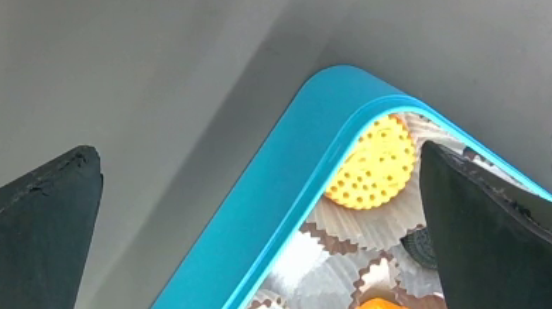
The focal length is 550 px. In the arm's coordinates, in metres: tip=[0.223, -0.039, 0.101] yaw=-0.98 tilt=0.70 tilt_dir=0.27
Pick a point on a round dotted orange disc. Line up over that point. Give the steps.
Round dotted orange disc: pixel (372, 167)
Where the gripper would land: (207, 89)
Offset right in the image ≈ 0.071 m
Offset up in the image ≈ -0.037 m
Image right, in the arm's axes = (cos(yaw), sin(yaw)) = (cos(-0.98), sin(-0.98)) = (0.557, -0.830)
Image up, in the arm's axes = (-sin(yaw), cos(yaw)) = (0.830, 0.557)
Move = offset right × image right + offset up × image up = 0.071 × (0.557, -0.830) + (-0.037) × (0.830, 0.557) = (0.009, -0.080) m
Target = tip + move = (0.223, -0.039) + (0.009, -0.080) = (0.232, -0.119) m
Length of the move = √(0.009² + (-0.080)²) = 0.081 m
Lined up already (within 0.02 m)? 0.081 ≥ 0.02, so no
